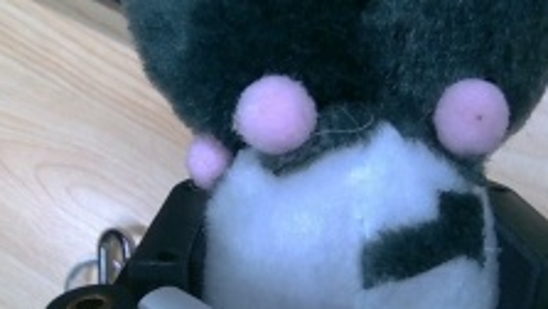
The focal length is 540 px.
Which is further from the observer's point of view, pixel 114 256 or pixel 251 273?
pixel 114 256

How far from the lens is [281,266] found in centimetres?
7.1

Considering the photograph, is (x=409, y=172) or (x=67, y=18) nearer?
(x=409, y=172)

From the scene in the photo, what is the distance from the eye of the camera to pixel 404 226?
2.66 inches

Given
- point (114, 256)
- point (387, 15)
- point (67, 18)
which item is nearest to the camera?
point (387, 15)

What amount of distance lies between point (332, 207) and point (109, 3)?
247mm

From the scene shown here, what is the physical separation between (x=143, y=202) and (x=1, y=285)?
0.091 metres

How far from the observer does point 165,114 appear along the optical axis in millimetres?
269

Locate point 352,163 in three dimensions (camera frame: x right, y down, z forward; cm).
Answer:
(1.0, 0.1, 6.9)

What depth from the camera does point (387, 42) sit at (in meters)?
0.067

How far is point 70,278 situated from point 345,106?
9.43 inches

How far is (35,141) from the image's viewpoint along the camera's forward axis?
283 mm

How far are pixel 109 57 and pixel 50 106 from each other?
1.60 inches

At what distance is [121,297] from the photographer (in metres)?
0.072

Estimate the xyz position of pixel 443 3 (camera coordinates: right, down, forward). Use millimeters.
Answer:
(21, -18, 66)

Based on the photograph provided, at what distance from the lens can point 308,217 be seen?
7.0 centimetres

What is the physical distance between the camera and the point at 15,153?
28.5 cm

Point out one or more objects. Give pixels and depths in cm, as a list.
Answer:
- small plush toy (352, 123): 7.0 cm
